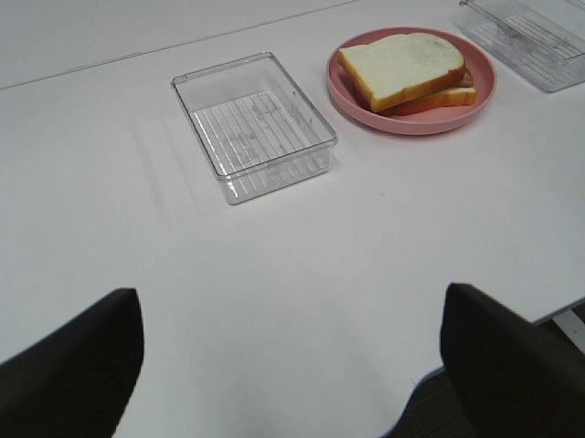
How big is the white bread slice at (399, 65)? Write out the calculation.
Physical span ≈ 13.4 cm
Edge pixels: (354, 82), (454, 46)
Apparent span = √((454 - 354)² + (82 - 46)²) = 106 px
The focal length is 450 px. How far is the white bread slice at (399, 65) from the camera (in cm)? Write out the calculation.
Depth = focal length × physical span / apparent span = 450 × 13.4 / 106 = 56.9 cm
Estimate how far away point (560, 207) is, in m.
0.459
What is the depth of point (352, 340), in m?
0.374
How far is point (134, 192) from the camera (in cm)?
49.5
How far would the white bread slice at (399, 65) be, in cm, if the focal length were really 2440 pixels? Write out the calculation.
Depth = focal length × physical span / apparent span = 2440 × 13.4 / 106 = 308.5 cm
